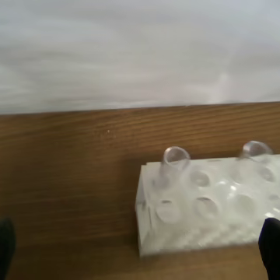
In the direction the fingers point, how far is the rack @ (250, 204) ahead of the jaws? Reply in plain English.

The rack @ (250, 204) lies ahead of the gripper tips, along the gripper axis, by 89 mm.

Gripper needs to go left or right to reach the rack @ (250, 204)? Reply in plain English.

In the photo, the rack @ (250, 204) is found to the right of the gripper.

